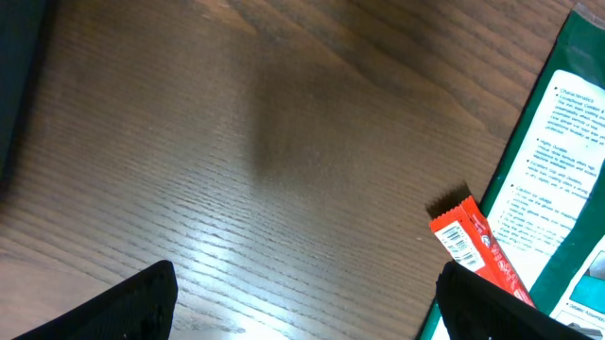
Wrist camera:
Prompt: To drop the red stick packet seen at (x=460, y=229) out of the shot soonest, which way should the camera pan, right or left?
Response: Left.

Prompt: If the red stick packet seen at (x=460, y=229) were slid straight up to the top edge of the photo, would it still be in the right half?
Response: Yes.

